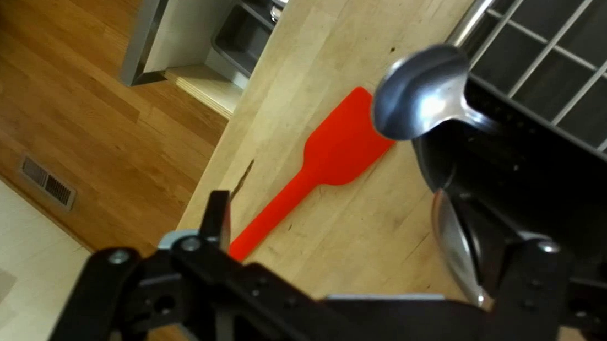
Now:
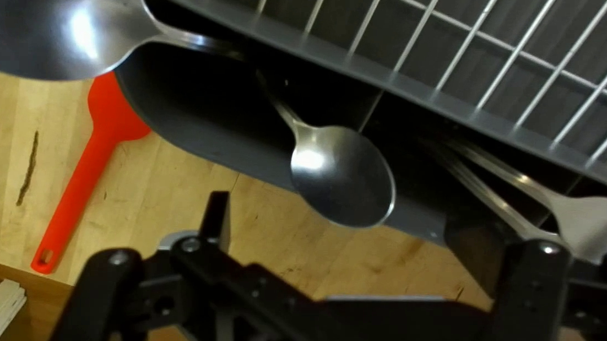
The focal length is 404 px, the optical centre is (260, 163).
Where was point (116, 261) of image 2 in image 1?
on the gripper
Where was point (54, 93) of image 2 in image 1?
[278, 131]
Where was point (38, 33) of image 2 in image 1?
[406, 105]
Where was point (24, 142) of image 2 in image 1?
[240, 166]
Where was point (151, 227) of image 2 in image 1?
[321, 266]
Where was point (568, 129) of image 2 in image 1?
out of view
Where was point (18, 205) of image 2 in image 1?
hidden
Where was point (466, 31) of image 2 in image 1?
out of view
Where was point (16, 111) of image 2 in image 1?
[243, 140]
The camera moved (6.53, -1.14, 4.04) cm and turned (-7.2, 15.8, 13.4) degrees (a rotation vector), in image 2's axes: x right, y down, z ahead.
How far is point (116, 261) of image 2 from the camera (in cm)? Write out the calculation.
Match in image 1: it moves with the camera, so can't triangulate
Estimated depth ≈ 10.5 cm
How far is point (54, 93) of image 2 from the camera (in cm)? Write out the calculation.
Match in image 1: (278, 131)
Lens distortion: small
Without the rotation = (278, 131) rotated by (7.2, -15.8, -13.4) degrees = (150, 88)
Disparity in x = 150 - 54 = 96 px
Pixels from centre = 150 - 260 = -110 px
Depth = (focal length × move right - pixels from centre × move ahead) / disparity = (404 × 6.53 - (-110) × 4.04) / 96 = (2638.12 - (-444.4)) / 96 = 3082.52 / 96 = 32.1 cm
